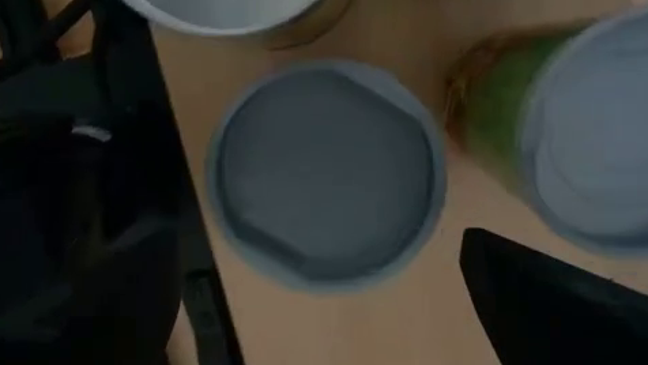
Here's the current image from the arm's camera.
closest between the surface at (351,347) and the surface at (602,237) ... The surface at (602,237).
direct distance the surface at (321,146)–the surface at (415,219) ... 4 centimetres.
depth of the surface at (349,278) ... 13 centimetres.
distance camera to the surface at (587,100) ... 11 centimetres.
